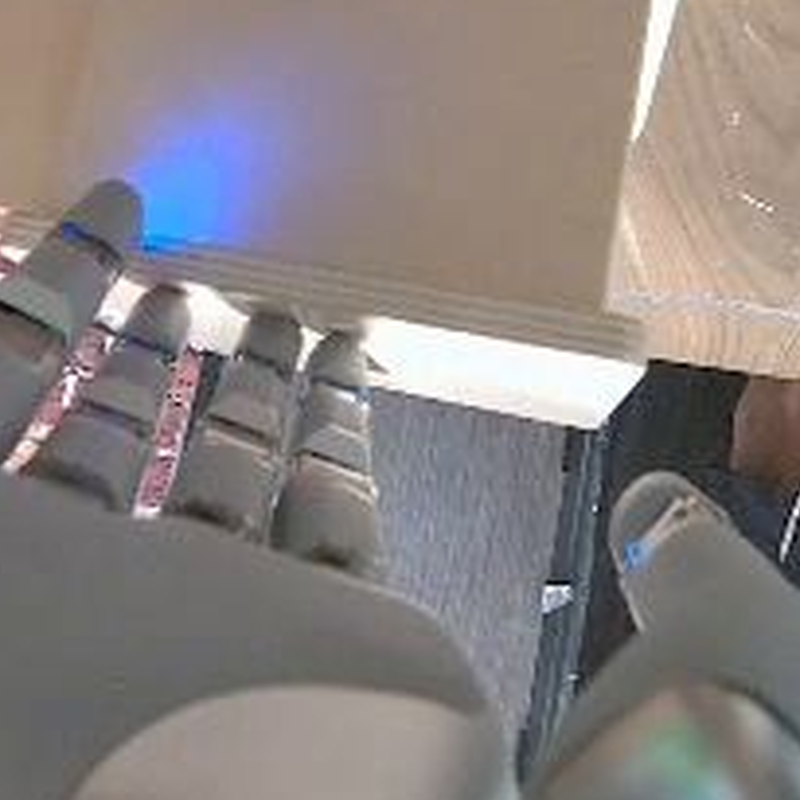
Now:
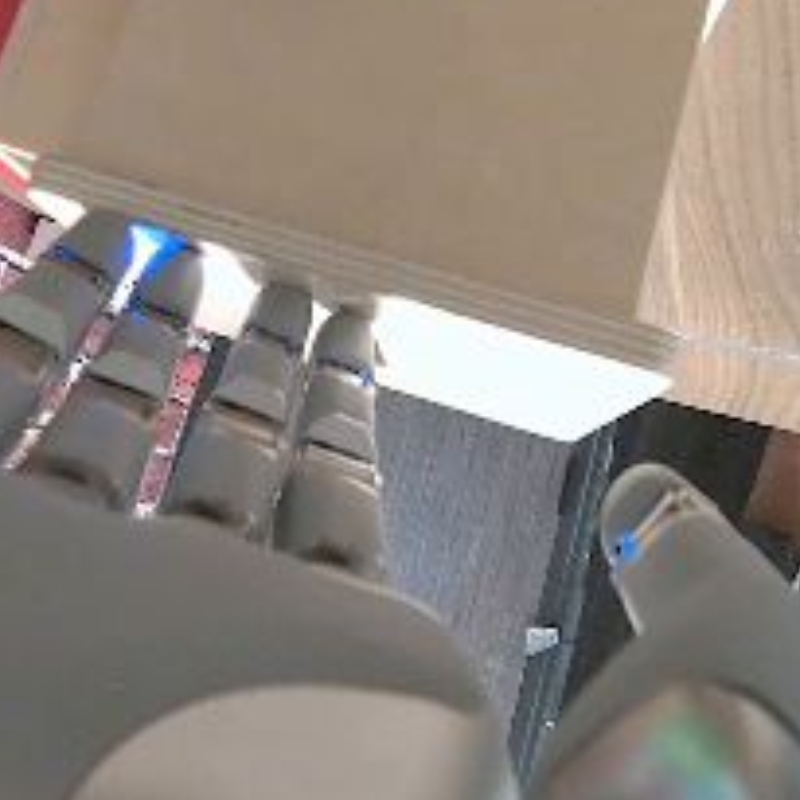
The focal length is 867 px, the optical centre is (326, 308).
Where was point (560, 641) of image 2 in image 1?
[574, 599]
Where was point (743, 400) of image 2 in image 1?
[718, 351]
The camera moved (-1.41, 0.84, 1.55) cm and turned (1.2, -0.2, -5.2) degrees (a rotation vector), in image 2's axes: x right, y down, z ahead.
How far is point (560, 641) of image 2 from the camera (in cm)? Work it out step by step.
Same point in image 1: (574, 599)
Lens distortion: small, but non-square pixels can throw off triangulation
Depth by eye ~ 194.6 cm
